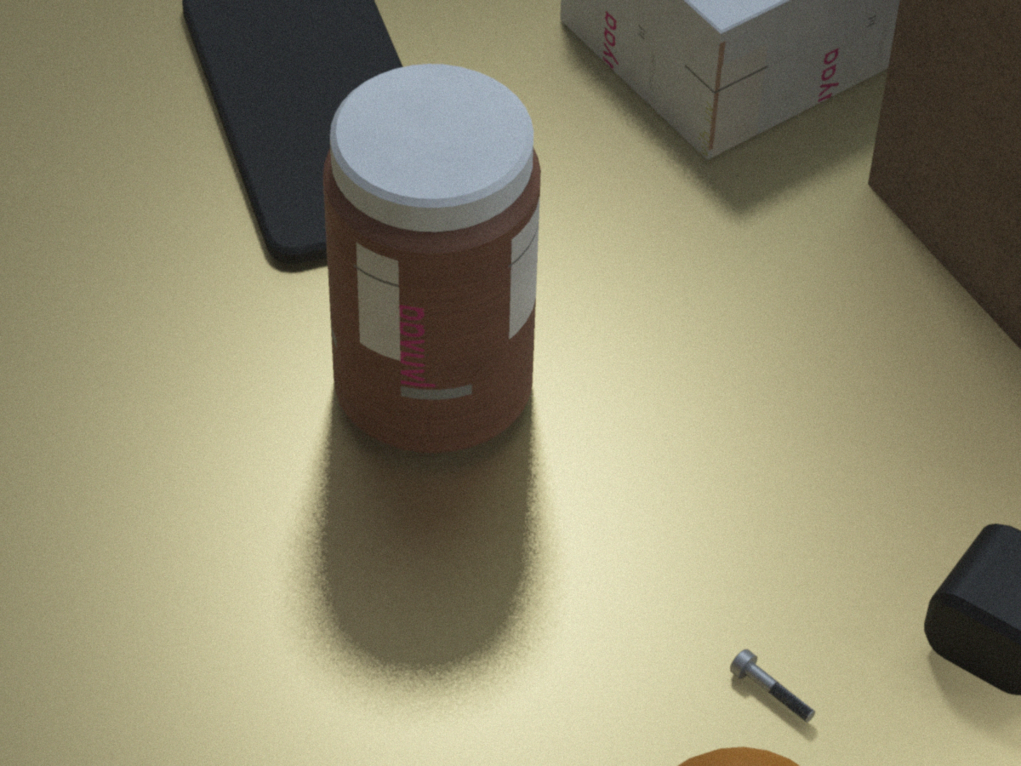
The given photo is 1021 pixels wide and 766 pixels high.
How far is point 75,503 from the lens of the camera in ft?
2.997

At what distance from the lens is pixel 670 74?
1.021 meters

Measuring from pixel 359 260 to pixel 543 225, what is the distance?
156mm

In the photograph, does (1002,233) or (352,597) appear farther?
(1002,233)

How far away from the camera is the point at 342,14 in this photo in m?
1.065

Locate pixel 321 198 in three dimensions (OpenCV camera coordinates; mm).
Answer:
(-72, -70, 998)

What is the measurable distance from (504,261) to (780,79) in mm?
206

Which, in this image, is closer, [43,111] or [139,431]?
[139,431]

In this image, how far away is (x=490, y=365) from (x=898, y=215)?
0.656 ft

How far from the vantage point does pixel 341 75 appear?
1.042 meters

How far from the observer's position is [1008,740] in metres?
0.859

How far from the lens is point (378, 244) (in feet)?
2.782

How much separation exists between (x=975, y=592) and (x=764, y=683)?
2.93 inches

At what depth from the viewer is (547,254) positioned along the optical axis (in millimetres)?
993

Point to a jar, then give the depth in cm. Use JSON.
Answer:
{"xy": [432, 256], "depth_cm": 84.6}

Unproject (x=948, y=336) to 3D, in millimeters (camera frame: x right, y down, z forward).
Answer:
(161, -17, 971)

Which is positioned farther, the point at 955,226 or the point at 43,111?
the point at 43,111

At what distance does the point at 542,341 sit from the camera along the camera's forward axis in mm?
965
